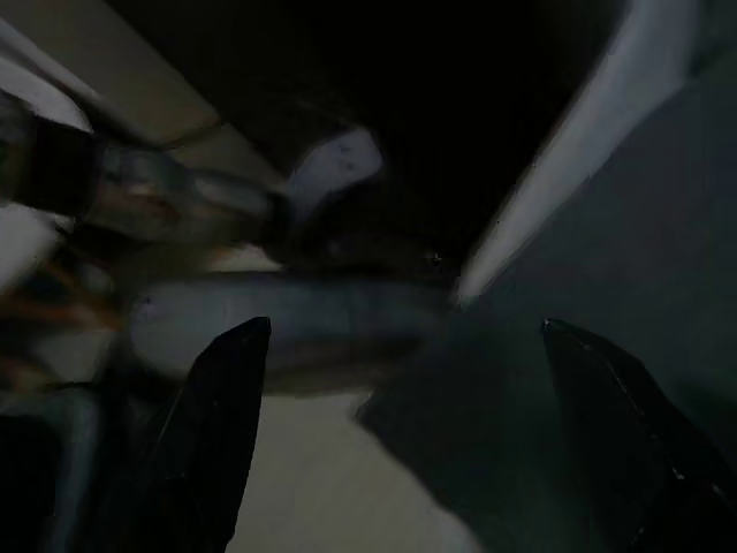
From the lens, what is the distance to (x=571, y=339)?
97 millimetres

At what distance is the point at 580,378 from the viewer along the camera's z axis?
0.094m

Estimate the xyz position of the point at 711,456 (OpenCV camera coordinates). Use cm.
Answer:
(4.8, 2.6, 6.6)

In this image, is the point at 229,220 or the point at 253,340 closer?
the point at 253,340

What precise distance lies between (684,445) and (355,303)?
0.308 meters

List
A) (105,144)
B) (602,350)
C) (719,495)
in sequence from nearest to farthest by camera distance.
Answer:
(719,495), (602,350), (105,144)

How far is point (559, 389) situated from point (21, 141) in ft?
0.993

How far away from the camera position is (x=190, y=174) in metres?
0.331

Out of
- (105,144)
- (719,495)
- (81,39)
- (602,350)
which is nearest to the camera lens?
(719,495)

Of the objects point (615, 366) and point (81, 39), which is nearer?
point (615, 366)

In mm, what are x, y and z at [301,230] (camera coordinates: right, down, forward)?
(-55, -32, 377)

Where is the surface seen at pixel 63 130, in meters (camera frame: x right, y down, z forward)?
(-0.187, -0.086, 0.284)

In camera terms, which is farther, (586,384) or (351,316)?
(351,316)

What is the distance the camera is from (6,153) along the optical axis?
0.255 meters

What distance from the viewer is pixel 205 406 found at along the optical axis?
7.6 cm

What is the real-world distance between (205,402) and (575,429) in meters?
0.072

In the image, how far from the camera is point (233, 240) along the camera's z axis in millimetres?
359

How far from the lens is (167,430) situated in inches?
2.83

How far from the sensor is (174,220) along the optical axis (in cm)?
32.6

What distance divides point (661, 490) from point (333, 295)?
0.306 meters

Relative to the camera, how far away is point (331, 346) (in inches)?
14.30
